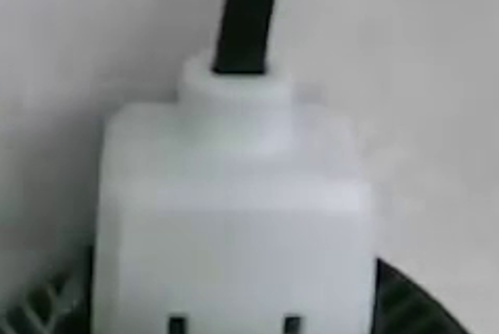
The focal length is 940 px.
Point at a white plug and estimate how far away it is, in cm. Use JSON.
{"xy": [235, 200], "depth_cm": 9.2}
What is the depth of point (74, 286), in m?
0.111
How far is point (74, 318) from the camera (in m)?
0.109
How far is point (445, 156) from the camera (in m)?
0.118
